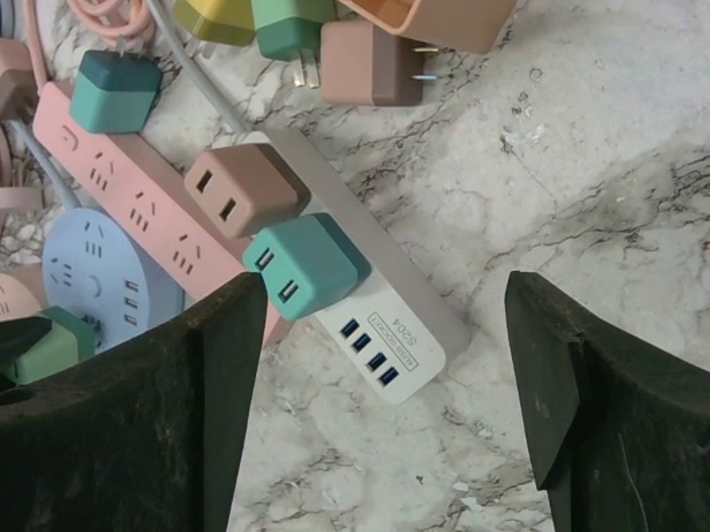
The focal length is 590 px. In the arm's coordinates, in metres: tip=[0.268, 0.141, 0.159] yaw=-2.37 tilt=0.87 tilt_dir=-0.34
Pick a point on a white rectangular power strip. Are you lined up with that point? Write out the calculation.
White rectangular power strip: pixel (395, 313)
Going straight down, the gripper lands at: (539, 216)
Offset right in the picture: about -0.063 m
Offset up in the picture: about -0.048 m
Picture right, in the arm's axes = (cos(yaw), sin(yaw)) = (cos(-2.37), sin(-2.37)) = (-0.717, -0.697)
Picture up, in the arm's axes = (-sin(yaw), cos(yaw)) = (0.697, -0.717)
Move = offset right * picture right + offset up * picture up = -0.063 * (-0.717, -0.697) + (-0.048) * (0.697, -0.717) = (0.012, 0.078) m
Goal = tip + move = (0.268, 0.141) + (0.012, 0.078) = (0.280, 0.219) m
Distance to move = sqrt(0.012^2 + 0.078^2) = 0.079 m
Lined up (within 0.02 m)? 0.079 >= 0.02, so no
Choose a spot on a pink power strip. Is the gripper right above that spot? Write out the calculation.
Pink power strip: pixel (113, 162)
Going straight down, the gripper lands at: (539, 216)
Offset right in the picture: about -0.261 m
Offset up in the picture: about 0.023 m
Picture right, in the arm's axes = (cos(yaw), sin(yaw)) = (cos(-2.37), sin(-2.37)) = (-0.717, -0.697)
Picture up, in the arm's axes = (-sin(yaw), cos(yaw)) = (0.697, -0.717)
Move = offset right * picture right + offset up * picture up = -0.261 * (-0.717, -0.697) + 0.023 * (0.697, -0.717) = (0.203, 0.165) m
Goal = tip + move = (0.268, 0.141) + (0.203, 0.165) = (0.471, 0.306) m
Distance to move = sqrt(0.203^2 + 0.165^2) = 0.262 m
Lined up (within 0.02 m)? 0.262 >= 0.02, so no
